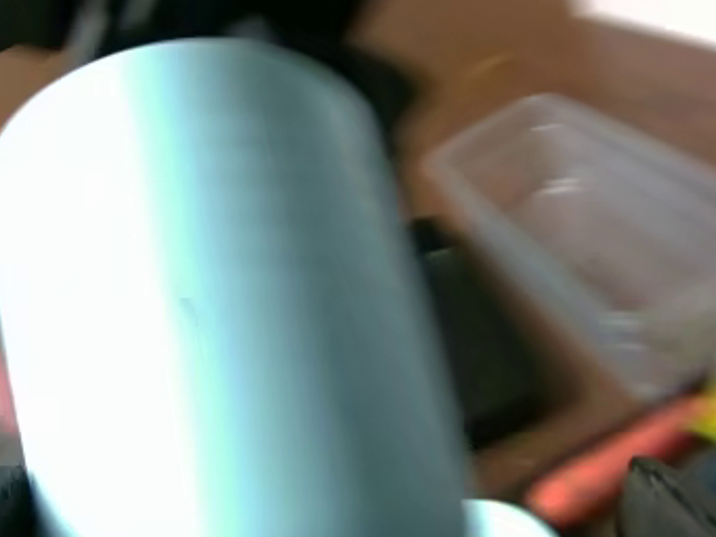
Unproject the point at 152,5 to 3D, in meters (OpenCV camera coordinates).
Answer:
(-0.047, -0.060, 0.152)

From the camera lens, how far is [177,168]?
0.09 metres

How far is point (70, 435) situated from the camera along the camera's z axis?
82 mm

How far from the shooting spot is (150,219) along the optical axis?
0.09 meters

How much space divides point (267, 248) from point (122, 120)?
2.8 cm

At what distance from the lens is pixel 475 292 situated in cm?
64.3

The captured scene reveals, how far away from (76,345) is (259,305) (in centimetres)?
2.4

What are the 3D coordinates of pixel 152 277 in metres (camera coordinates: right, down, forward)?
(-0.026, 0.001, 0.085)

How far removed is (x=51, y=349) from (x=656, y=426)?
435 millimetres

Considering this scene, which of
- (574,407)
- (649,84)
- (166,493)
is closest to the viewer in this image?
(166,493)

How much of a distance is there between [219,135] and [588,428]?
0.45m

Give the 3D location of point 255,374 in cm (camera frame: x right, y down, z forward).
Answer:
(-1.3, 1.3, 8.2)

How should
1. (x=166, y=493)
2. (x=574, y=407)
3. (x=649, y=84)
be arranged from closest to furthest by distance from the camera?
(x=166, y=493)
(x=574, y=407)
(x=649, y=84)

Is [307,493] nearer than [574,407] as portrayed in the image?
Yes

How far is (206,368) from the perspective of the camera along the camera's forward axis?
0.08m

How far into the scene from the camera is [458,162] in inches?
26.95

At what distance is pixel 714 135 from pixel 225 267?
70.2 cm

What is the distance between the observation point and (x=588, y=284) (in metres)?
0.59

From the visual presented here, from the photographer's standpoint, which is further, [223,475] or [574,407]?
[574,407]

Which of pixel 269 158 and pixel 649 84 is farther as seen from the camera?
pixel 649 84

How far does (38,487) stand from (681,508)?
7.8 centimetres

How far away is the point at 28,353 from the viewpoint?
0.09m

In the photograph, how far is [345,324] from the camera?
89 mm
